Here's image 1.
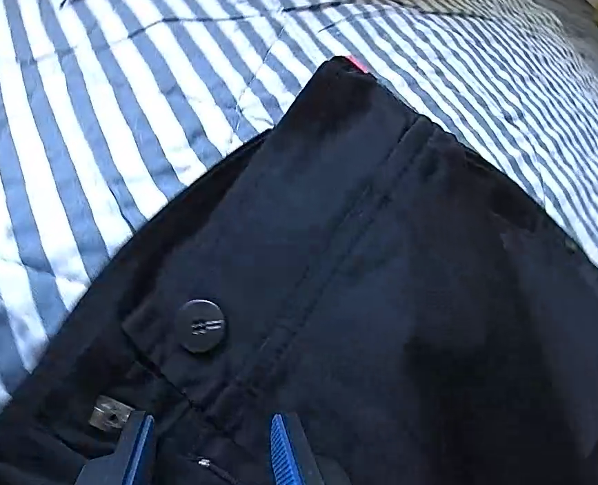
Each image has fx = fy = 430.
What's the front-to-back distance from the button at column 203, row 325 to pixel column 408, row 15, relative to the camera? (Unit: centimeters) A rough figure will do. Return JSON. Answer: {"value_cm": 21}
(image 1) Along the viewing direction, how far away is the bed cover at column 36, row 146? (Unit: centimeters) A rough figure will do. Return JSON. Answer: {"value_cm": 16}
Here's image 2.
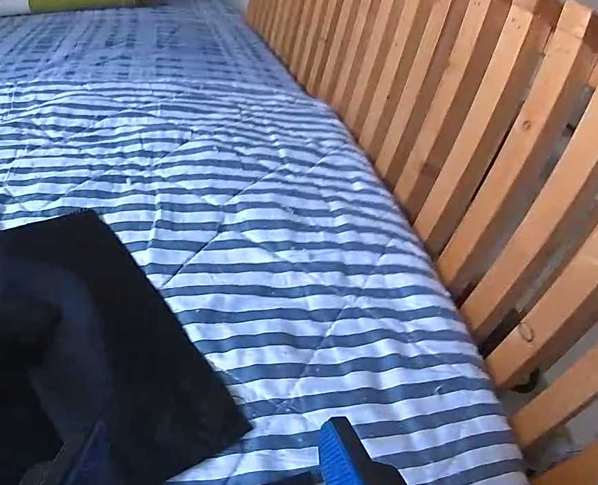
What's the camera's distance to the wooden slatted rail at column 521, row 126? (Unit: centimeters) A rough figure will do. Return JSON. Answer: {"value_cm": 30}
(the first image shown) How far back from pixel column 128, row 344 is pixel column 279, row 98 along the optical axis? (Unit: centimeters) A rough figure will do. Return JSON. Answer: {"value_cm": 10}
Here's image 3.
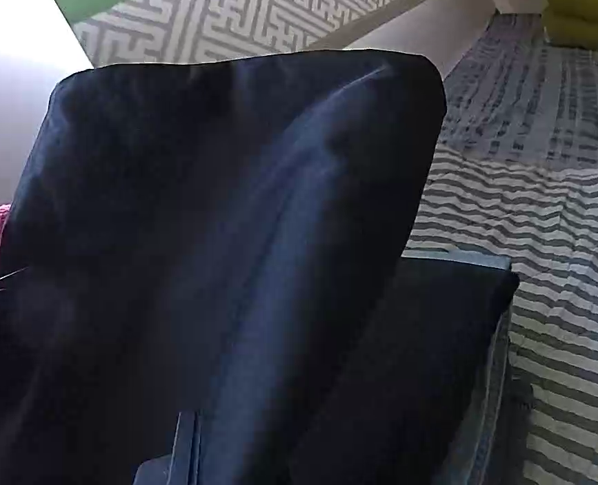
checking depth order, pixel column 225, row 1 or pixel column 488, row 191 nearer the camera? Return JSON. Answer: {"value": "pixel column 225, row 1"}
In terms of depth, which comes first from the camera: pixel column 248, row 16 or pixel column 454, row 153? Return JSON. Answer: {"value": "pixel column 248, row 16"}
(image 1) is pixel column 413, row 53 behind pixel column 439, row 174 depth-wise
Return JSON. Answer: {"value": true}
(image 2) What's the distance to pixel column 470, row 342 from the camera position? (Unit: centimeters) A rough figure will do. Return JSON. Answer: {"value_cm": 32}
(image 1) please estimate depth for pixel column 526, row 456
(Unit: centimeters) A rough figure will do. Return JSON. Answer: {"value_cm": 15}
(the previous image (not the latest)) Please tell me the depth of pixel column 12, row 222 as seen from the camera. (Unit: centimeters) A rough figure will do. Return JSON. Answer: {"value_cm": 27}
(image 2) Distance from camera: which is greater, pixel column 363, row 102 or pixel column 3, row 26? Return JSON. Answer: {"value": "pixel column 3, row 26"}
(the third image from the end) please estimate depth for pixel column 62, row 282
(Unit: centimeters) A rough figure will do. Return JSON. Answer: {"value_cm": 13}
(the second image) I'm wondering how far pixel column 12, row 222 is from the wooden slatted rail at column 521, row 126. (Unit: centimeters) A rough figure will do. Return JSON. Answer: {"value_cm": 40}
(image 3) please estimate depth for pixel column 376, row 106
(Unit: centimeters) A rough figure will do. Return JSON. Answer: {"value_cm": 13}
